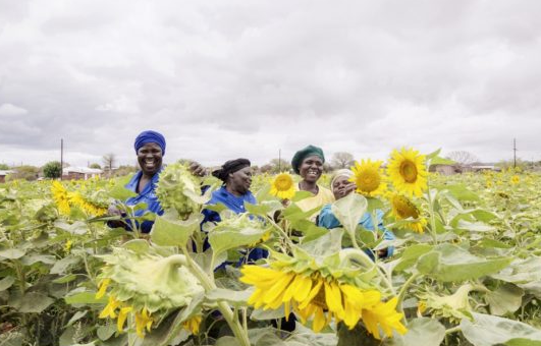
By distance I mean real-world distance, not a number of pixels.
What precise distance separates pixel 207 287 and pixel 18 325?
2.83 m

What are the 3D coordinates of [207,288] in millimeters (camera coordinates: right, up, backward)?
(-119, -217, -768)

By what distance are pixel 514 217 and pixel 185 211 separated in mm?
1368

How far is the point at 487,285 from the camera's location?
1.08 meters

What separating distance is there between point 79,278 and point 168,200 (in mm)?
1746

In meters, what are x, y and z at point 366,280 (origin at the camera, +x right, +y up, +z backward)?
(0.14, -0.15, -0.59)

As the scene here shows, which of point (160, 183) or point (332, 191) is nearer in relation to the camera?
point (160, 183)

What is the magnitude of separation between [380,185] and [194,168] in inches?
44.5

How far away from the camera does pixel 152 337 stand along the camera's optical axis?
2.37 ft

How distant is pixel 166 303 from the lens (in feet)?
2.23

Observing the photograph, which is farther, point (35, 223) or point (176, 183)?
point (35, 223)

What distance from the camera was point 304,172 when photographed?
414cm

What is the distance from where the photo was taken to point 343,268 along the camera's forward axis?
22.4 inches

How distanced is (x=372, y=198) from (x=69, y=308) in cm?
254

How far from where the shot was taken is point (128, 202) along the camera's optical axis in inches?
116

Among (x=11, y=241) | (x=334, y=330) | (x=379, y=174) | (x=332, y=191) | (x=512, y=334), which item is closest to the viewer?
(x=512, y=334)

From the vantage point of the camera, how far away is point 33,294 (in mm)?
2632

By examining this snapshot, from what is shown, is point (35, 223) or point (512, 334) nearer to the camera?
point (512, 334)

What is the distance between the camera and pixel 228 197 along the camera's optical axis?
3.17 m

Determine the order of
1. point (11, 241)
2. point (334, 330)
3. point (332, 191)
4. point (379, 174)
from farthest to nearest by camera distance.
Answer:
point (332, 191)
point (11, 241)
point (379, 174)
point (334, 330)

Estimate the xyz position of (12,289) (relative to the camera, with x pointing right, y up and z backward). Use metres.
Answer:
(-1.78, -0.81, -2.80)

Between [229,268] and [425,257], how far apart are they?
2.77 ft

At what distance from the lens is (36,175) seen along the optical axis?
40.4m
